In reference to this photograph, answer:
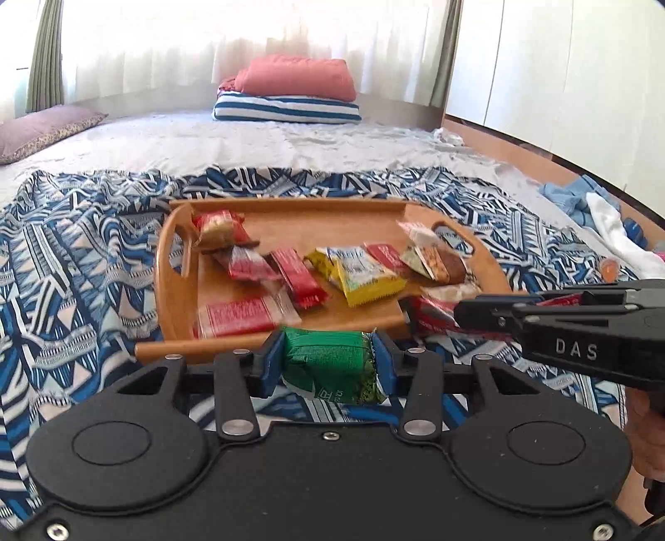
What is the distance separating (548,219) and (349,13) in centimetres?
146.0

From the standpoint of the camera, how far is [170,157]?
62.2 centimetres

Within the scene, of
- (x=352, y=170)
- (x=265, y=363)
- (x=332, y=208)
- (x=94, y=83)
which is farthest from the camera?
(x=94, y=83)

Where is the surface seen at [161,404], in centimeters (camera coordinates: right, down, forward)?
(-4.2, 3.5, 6.3)

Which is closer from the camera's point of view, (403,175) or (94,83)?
(403,175)

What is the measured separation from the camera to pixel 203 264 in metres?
0.288

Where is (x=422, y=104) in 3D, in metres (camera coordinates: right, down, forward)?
(0.560, -0.955, 1.655)

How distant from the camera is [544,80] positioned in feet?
2.823

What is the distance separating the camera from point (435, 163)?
87.0 cm

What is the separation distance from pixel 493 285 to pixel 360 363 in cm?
25.5

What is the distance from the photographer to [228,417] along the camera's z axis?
0.063 m

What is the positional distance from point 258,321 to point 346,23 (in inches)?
67.34

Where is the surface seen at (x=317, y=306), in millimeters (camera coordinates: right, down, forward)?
(-11, 38, 263)

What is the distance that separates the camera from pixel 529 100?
3.153 feet

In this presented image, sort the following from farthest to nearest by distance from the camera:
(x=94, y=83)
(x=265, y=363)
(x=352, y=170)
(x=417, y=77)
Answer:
1. (x=417, y=77)
2. (x=94, y=83)
3. (x=352, y=170)
4. (x=265, y=363)

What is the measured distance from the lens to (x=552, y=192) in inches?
29.35

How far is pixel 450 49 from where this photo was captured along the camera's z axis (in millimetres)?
1413

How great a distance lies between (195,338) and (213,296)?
5.8cm

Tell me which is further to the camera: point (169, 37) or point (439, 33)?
point (439, 33)

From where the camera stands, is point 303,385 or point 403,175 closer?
point 303,385

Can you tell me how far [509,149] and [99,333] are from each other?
4.842ft

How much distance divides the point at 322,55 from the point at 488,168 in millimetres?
1072

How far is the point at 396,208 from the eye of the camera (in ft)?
1.556
